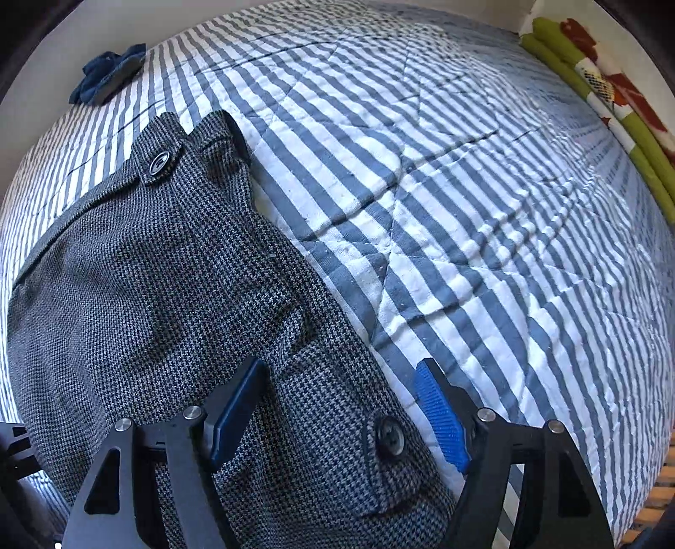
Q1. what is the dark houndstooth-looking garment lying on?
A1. It's lying on a blue and white striped quilted cover.

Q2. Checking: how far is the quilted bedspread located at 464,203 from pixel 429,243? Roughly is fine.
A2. around 44mm

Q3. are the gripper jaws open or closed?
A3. open

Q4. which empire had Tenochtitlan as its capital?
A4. Tenochtitlan was the capital of the Aztec Empire.

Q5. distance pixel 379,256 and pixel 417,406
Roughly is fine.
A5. around 78mm

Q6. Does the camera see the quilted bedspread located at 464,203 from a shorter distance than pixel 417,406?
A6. no

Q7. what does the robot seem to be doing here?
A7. handling or folding a garment

